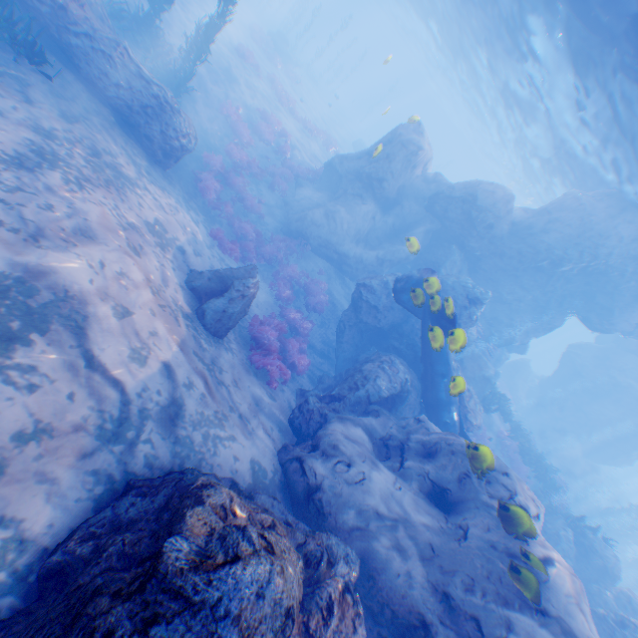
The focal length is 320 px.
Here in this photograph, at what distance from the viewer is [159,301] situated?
712 cm

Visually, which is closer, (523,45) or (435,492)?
(435,492)

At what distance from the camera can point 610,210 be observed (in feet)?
56.4

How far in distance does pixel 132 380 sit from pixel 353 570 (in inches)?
188

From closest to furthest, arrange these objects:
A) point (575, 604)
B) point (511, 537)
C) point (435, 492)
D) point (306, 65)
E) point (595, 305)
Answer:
1. point (575, 604)
2. point (511, 537)
3. point (435, 492)
4. point (595, 305)
5. point (306, 65)

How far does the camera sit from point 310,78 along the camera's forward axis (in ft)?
140

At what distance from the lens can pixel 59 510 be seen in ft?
13.0

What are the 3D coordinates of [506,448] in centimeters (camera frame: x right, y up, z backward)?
(1033, -709, -1753)

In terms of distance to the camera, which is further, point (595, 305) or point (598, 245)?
point (595, 305)

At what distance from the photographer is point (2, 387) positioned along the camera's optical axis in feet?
13.5

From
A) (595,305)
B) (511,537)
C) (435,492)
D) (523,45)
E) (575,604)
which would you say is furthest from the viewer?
(595,305)

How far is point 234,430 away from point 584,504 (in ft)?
112

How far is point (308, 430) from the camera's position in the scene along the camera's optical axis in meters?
9.27

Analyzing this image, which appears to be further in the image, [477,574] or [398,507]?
[398,507]

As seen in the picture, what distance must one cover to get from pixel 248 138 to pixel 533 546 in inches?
856

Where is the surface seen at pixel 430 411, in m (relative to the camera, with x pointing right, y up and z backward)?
(4.43, -3.67, -12.71)

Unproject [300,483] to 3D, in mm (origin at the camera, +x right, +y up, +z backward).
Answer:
(-425, -3798, -7344)

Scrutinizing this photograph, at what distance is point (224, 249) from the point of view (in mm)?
14180

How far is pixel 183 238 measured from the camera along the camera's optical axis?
10695mm

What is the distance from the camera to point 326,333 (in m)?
16.4

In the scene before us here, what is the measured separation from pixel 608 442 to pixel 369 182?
31.0 metres

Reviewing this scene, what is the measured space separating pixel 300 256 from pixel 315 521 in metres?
13.4

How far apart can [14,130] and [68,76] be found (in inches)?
158
